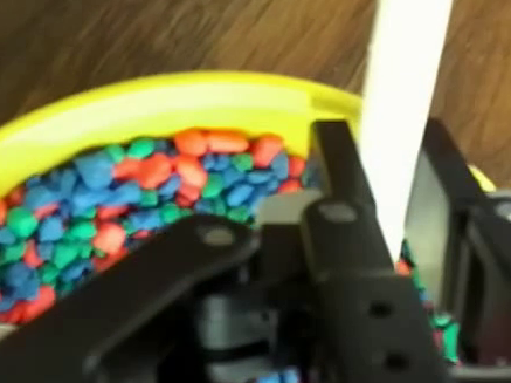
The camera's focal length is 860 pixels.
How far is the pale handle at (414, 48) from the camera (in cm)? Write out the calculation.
Real size ≈ 1.2 cm
Endpoints: (370, 39), (441, 54)
Apparent size = √((441 − 370)² + (54 − 39)²) = 73 px
Depth = focal length × real size / apparent size = 860 × 1.2 / 73 = 14.1 cm
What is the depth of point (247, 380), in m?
0.124
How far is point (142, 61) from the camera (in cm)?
22.9
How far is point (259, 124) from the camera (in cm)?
18.7
